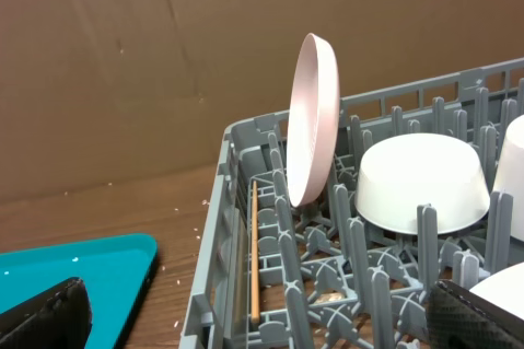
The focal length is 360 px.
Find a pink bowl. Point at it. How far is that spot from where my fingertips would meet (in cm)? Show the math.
Where the fingertips would meet: pixel (256, 298), depth ≈ 9.5 cm
Pink bowl: pixel (305, 120), depth ≈ 42.8 cm
Ahead = object depth - fingertip depth = 42.8 - 9.5 = 33.3 cm
Right of the fingertips ≈ 5.9 cm
Down from the fingertips ≈ -9.2 cm
Straight-line distance = √(ahead² + right² + down²) = √(33.3² + 5.9² + (-9.2)²) = 35.0 cm
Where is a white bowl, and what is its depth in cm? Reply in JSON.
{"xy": [419, 167], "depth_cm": 29.6}
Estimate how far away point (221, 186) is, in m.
0.333
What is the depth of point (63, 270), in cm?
44.7
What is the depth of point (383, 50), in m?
0.540
